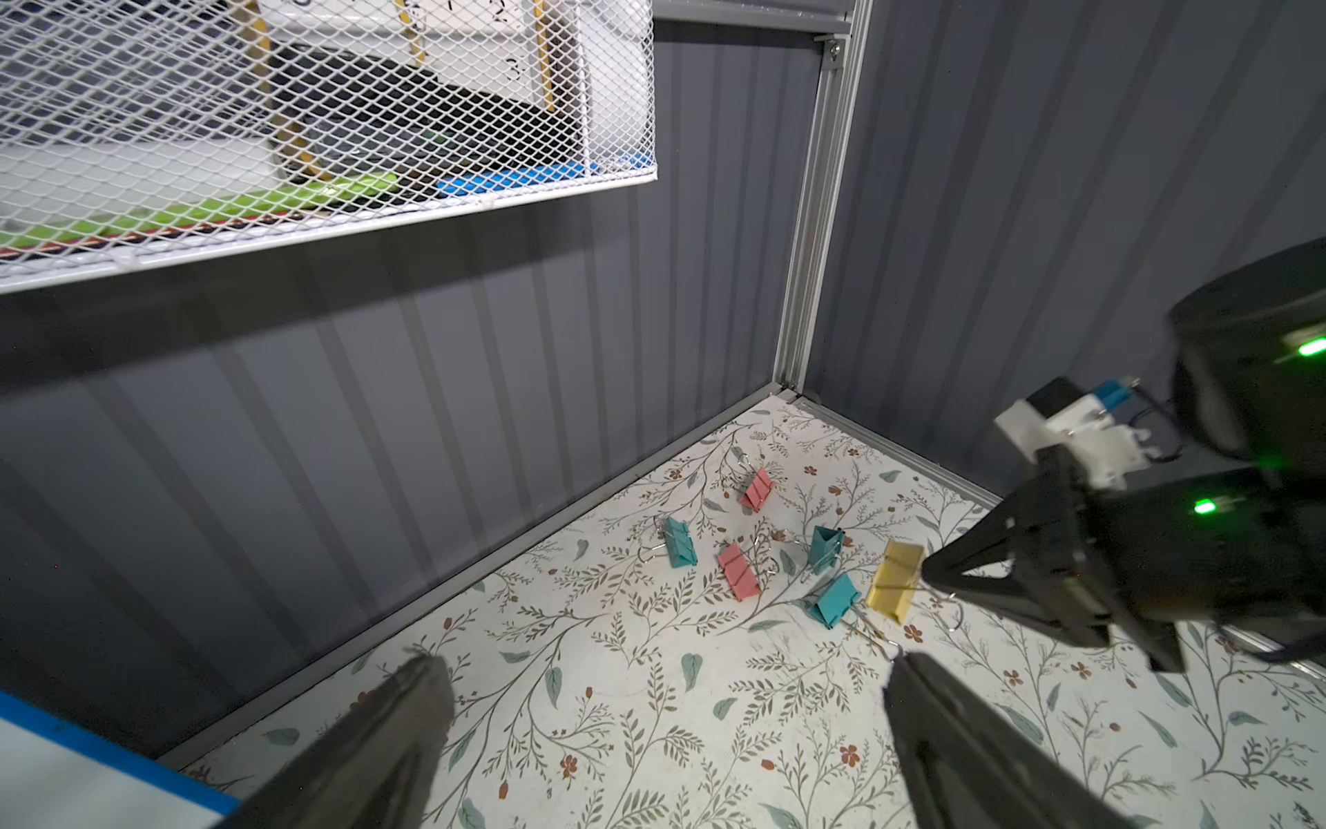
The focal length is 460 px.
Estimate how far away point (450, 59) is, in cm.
25.9
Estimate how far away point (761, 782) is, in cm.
34.2
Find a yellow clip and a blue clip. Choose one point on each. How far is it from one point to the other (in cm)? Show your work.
Yellow clip: at (900, 571), depth ≈ 33.1 cm
Blue clip: at (840, 597), depth ≈ 44.4 cm
Gap in the image plane ≈ 5.9 cm
Depth gap = 44.4 - 33.1 = 11.3 cm
Distance = sqrt(gap in the image plane^2 + depth gap^2) = sqrt(5.9^2 + 11.3^2) = 12.7 cm
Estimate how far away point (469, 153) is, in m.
0.239
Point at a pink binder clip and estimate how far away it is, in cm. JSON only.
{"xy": [734, 562], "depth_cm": 47.9}
